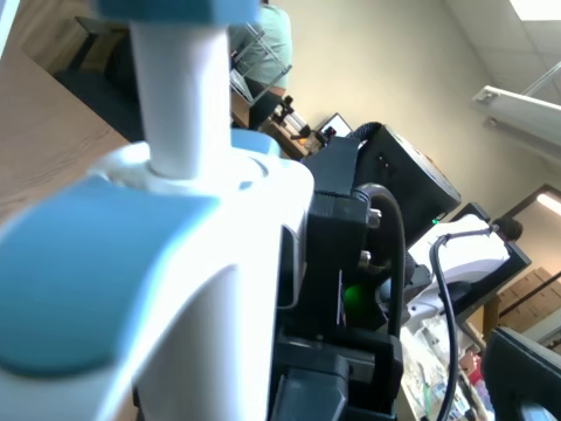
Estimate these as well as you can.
- Please estimate how far the spot at (548, 32) lies from the spot at (445, 74). [metres] Tell me briefly.
- Around 1.11m.
- Given the spot at (69, 101) and the spot at (90, 62), return the one closer to the camera. Tell me briefly.
- It looks like the spot at (69, 101) is nearer.
- Of the spot at (548, 32) and the spot at (395, 27), which sits deeper in the scene? Tell me briefly.
- My answer is the spot at (395, 27).
